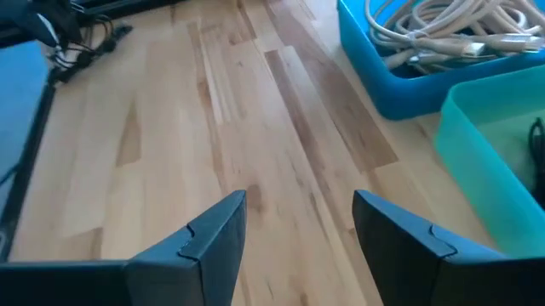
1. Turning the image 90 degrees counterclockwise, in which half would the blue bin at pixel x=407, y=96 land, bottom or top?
top
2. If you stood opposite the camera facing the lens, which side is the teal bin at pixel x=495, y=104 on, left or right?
left
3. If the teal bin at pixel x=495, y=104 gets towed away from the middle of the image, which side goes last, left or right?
left
